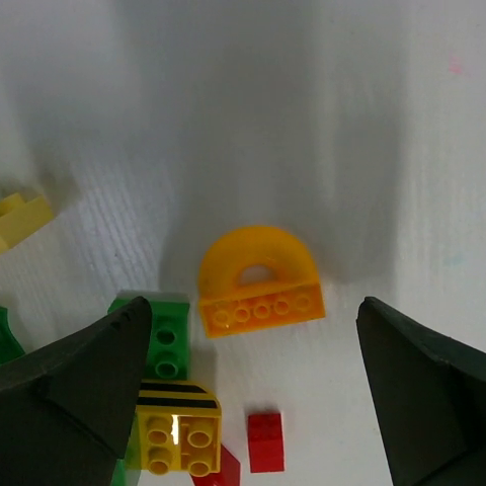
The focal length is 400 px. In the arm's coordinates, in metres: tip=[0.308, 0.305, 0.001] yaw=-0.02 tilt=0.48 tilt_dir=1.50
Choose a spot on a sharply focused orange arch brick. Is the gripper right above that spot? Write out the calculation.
Sharply focused orange arch brick: at (259, 286)
Where the gripper would land: (253, 301)
Gap right in the picture ≈ 0.002 m
Gap up in the picture ≈ 0.004 m
Picture right, in the arm's axes = (cos(yaw), sin(yaw)) = (cos(-0.02), sin(-0.02)) = (1.000, -0.020)
Picture up, in the arm's axes = (-sin(yaw), cos(yaw)) = (0.020, 1.000)
Move = gap right * picture right + gap up * picture up = 0.002 * (1.000, -0.020) + 0.004 * (0.020, 1.000) = (0.002, 0.004) m
Target = tip + move = (0.308, 0.305) + (0.002, 0.004) = (0.310, 0.309) m
Length of the move = sqrt(0.002^2 + 0.004^2) = 0.004 m
Lined up (within 0.02 m)? 0.004 < 0.02, so yes
